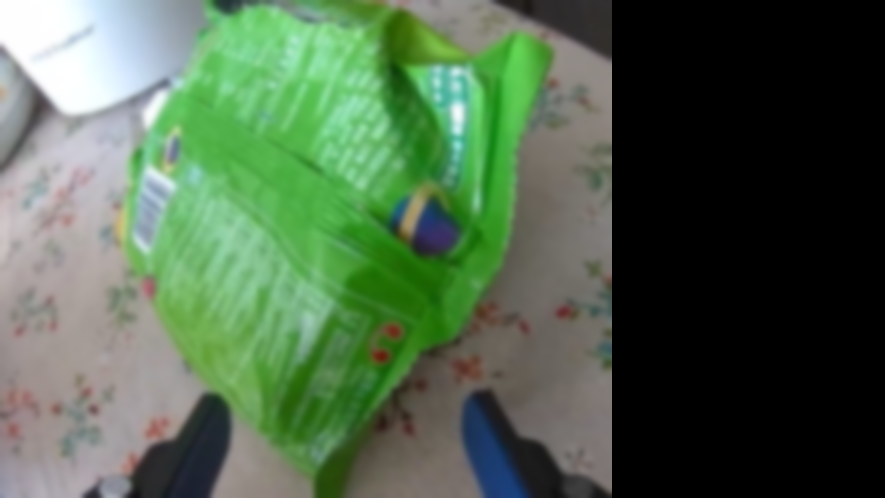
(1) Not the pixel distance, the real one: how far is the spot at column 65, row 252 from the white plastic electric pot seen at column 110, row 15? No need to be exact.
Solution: 6 inches
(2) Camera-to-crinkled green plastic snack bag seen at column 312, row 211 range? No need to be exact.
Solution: 4 inches
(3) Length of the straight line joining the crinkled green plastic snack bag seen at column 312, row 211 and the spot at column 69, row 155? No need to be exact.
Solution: 10 inches
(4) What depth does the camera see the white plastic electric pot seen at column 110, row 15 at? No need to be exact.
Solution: 8 inches
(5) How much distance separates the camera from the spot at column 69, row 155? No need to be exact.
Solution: 11 inches
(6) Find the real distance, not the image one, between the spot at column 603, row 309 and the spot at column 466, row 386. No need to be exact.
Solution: 2 inches
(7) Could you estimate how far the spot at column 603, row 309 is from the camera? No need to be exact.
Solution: 4 inches
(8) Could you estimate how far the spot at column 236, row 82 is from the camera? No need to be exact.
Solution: 6 inches
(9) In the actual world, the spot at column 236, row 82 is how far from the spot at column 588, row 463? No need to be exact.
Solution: 6 inches
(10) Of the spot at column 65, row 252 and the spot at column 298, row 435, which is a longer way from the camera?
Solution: the spot at column 65, row 252
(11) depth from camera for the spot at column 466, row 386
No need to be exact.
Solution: 5 inches
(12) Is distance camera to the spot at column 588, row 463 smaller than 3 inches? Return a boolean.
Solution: false
